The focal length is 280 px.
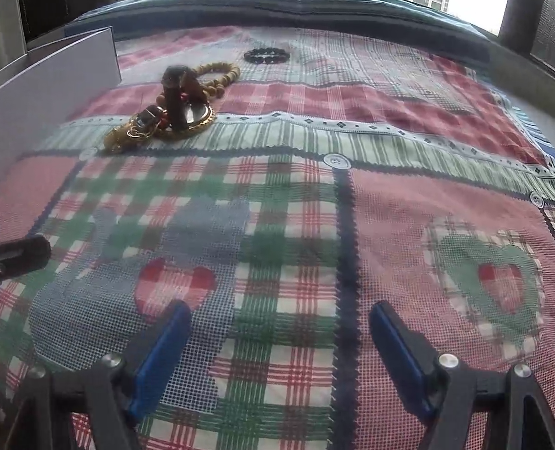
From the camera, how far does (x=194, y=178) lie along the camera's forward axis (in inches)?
8.27

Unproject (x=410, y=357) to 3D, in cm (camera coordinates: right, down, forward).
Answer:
(4.2, 4.2, 7.5)

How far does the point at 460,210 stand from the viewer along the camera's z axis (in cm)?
19.7

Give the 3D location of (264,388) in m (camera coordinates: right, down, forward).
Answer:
(-0.006, 0.078, 0.119)

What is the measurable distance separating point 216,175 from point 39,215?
0.167 m

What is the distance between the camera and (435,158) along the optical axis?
24.2cm

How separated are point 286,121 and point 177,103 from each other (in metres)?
0.104

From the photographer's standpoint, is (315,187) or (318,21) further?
(318,21)

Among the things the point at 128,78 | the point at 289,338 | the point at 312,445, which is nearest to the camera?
the point at 312,445

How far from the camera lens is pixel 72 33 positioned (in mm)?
525

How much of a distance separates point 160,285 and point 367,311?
0.117 m

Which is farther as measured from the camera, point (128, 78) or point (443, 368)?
point (128, 78)

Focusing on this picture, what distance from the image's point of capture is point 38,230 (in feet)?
0.565

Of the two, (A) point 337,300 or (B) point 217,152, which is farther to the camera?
(B) point 217,152

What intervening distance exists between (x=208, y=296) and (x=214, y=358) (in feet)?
0.115

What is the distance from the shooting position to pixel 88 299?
137mm

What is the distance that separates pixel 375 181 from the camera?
21.2 centimetres

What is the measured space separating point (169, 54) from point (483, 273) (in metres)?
0.577

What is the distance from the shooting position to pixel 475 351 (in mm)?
123

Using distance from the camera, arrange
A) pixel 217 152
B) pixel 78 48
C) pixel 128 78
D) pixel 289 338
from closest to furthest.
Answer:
pixel 289 338, pixel 217 152, pixel 78 48, pixel 128 78

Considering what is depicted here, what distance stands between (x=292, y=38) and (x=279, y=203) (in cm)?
47.4

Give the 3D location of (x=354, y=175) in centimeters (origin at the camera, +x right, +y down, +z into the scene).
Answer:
(6.1, -3.9, 21.6)

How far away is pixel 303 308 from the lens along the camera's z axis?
146 millimetres
